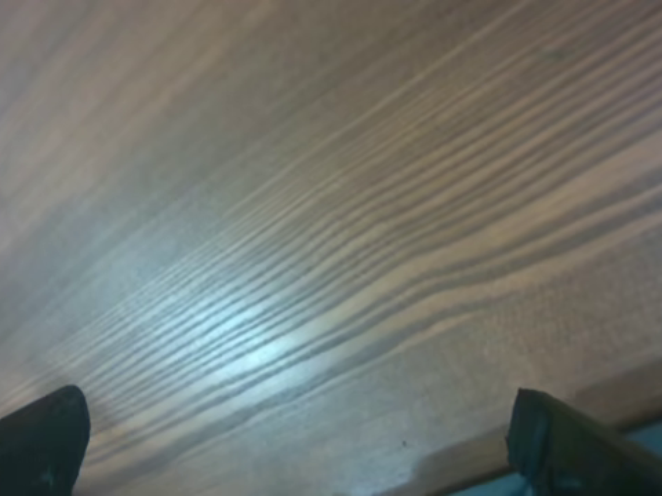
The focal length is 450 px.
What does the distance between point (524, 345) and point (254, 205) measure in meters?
0.202

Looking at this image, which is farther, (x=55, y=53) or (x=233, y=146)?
(x=55, y=53)

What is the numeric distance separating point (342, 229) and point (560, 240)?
0.129 m

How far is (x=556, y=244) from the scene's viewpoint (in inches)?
9.94

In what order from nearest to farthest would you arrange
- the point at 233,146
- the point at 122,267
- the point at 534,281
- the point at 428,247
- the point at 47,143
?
the point at 534,281 < the point at 428,247 < the point at 233,146 < the point at 122,267 < the point at 47,143

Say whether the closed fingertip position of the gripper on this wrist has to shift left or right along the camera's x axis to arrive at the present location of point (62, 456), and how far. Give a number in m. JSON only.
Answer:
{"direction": "left", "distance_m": 0.045}

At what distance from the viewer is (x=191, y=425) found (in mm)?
346

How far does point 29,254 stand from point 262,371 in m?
0.300

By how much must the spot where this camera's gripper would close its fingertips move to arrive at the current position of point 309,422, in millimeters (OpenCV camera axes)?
(-9, 85, 211)

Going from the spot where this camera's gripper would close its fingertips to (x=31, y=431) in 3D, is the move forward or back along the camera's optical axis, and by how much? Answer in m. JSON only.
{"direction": "back", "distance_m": 0.024}

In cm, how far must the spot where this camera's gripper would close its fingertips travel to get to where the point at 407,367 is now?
19.8

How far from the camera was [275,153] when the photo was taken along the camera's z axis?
330 millimetres

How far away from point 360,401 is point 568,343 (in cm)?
12.7

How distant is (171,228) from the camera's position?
1.200ft

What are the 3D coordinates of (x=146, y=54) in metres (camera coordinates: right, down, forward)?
(-0.165, -0.174, 0.391)

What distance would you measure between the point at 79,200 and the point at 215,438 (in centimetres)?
25.9

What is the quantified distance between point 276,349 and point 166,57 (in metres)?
0.269

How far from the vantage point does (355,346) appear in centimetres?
29.6

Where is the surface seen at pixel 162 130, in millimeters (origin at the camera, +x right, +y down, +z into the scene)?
(-146, -102, 377)

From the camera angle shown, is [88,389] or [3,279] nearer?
[88,389]

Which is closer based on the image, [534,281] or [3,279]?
[534,281]

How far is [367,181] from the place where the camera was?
299 millimetres

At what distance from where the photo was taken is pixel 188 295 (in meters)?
0.355

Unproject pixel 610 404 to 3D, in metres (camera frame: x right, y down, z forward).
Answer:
(0.144, 0.081, 0.238)

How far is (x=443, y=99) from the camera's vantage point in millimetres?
282

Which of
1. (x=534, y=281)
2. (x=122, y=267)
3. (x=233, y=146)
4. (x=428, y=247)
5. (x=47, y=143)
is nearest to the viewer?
(x=534, y=281)

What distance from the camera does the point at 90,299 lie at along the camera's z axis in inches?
15.81
